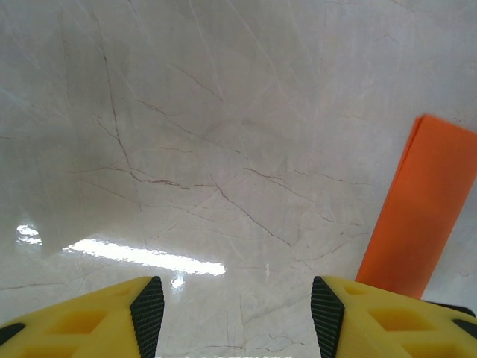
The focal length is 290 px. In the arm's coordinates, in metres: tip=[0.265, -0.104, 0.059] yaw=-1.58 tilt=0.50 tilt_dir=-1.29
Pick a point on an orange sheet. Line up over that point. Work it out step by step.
Orange sheet: pixel (436, 171)
Where the gripper would land: (190, 232)
Gap right in the image ≈ 0.176 m
Gap up in the image ≈ 0.004 m
Image right, in the arm's axes = (cos(yaw), sin(yaw)) = (cos(-1.58), sin(-1.58)) = (-0.009, -1.000)
Image up, in the arm's axes = (-sin(yaw), cos(yaw)) = (1.000, -0.009)
Move = gap right × image right + gap up × image up = 0.176 × (-0.009, -1.000) + 0.004 × (1.000, -0.009) = (0.002, -0.176) m
Target = tip + move = (0.265, -0.104) + (0.002, -0.176) = (0.267, -0.280) m
Distance to move = √(0.002² + (-0.176)²) = 0.176 m
Already lined up (within 0.02 m)? 0.176 ≥ 0.02, so no
